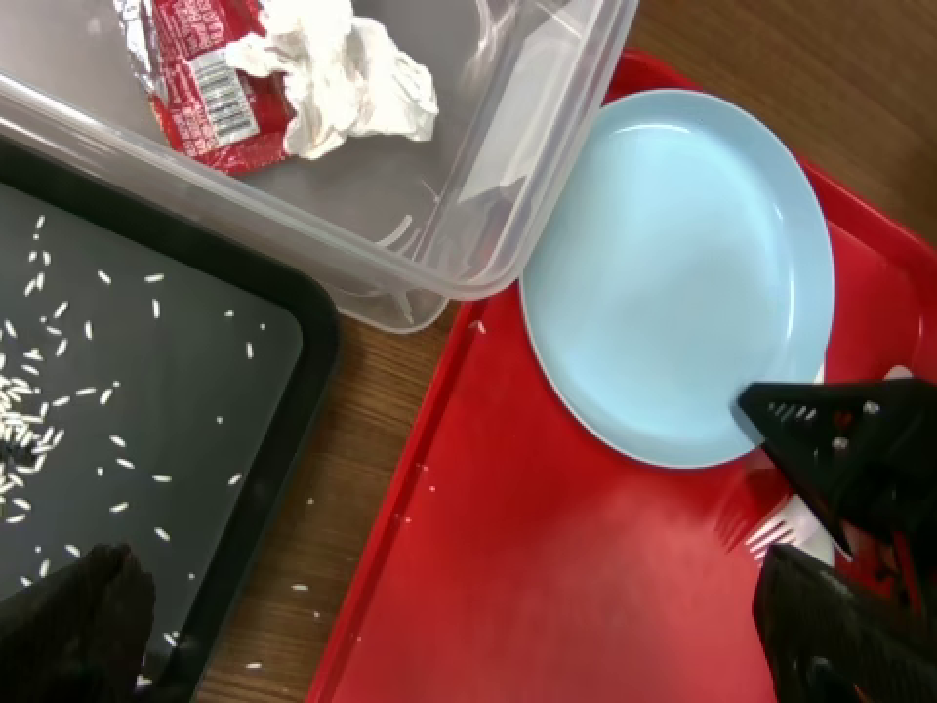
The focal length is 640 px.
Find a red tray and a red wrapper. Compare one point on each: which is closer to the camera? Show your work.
Red tray: pixel (555, 582), depth ≈ 30.6 cm
Red wrapper: pixel (221, 114), depth ≈ 24.3 cm
Comparison: 24.3 < 30.6
Closer to the camera: red wrapper
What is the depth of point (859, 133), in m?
0.378
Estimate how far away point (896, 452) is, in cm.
24.5
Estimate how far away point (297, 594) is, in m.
0.268
